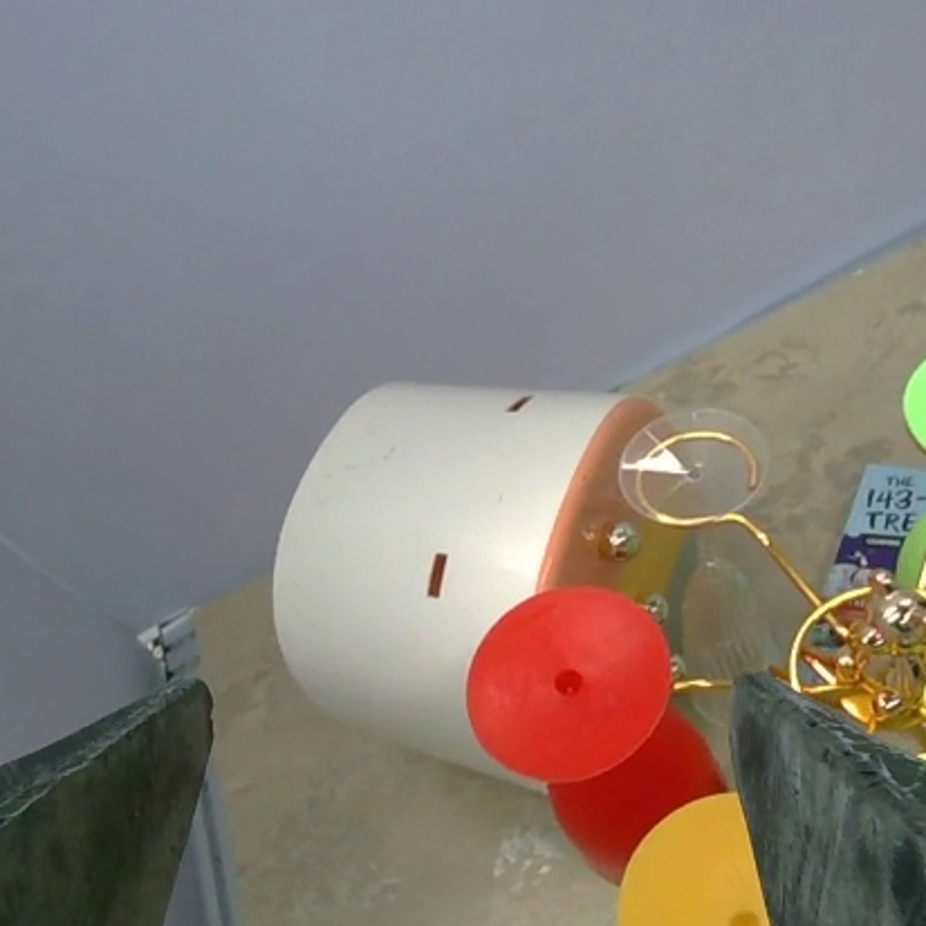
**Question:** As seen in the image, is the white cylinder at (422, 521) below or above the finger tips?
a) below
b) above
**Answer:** b)

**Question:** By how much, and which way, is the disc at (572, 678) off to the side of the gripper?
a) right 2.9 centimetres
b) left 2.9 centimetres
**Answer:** a)

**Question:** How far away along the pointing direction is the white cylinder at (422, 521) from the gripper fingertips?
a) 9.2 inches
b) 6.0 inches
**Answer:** a)

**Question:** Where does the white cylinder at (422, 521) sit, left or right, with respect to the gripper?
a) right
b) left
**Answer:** b)

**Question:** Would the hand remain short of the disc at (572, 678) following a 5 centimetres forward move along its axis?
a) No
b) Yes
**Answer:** b)

